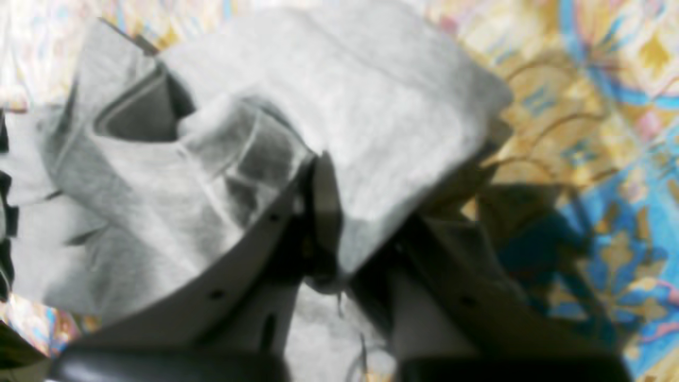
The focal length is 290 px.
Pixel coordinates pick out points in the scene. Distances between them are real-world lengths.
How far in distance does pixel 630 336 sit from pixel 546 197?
7.4 cm

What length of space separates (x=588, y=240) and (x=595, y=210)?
14mm

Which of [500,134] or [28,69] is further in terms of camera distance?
[28,69]

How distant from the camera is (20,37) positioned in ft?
0.67

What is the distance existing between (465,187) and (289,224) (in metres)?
0.09

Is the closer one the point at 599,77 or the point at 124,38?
the point at 599,77

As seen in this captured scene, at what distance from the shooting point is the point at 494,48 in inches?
5.09

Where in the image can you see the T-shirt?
[345,96]

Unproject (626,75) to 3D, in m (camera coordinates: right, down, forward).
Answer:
(0.119, -0.048, 0.118)

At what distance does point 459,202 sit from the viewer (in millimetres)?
140

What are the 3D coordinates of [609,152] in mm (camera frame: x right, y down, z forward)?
(116, -17, 123)

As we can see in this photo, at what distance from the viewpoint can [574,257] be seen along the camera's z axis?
131 mm

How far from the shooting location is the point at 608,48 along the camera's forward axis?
11.9 centimetres

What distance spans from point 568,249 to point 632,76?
0.08 m

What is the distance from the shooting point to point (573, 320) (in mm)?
134

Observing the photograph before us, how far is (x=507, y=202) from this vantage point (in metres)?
0.14

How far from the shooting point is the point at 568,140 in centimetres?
12.7
